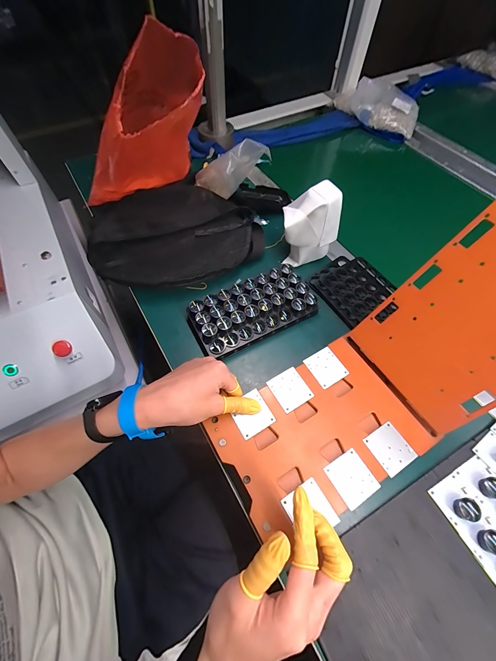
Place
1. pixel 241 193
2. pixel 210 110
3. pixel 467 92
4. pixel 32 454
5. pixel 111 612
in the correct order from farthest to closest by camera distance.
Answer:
pixel 467 92
pixel 210 110
pixel 241 193
pixel 111 612
pixel 32 454

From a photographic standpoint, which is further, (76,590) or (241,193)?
(241,193)

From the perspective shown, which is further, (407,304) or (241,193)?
(241,193)

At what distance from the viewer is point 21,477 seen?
0.33 metres

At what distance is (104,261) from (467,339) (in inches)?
21.18

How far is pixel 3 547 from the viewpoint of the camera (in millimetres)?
340

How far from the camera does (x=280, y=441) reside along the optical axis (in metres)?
0.33

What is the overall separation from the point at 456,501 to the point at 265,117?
0.93 metres

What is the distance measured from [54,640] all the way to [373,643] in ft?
1.16

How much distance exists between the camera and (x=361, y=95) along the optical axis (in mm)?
752

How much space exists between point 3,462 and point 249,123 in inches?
34.82

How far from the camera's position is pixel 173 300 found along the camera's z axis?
17.93 inches

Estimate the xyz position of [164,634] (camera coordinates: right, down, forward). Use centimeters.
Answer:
(-11.1, 40.1, 36.4)

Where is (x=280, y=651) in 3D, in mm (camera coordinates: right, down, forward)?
(22, 222, 190)

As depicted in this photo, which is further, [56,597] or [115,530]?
[115,530]

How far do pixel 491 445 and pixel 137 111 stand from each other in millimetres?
776

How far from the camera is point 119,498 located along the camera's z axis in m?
0.44

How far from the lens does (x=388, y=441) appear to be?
33.0cm

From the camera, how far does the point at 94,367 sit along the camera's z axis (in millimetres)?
520

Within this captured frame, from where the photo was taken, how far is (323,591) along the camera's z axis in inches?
8.12

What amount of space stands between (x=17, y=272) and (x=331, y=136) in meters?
0.84

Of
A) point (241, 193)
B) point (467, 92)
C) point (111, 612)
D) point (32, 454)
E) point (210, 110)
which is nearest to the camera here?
point (32, 454)

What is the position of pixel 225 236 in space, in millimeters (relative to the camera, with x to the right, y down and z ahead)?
(-39, -169, 493)
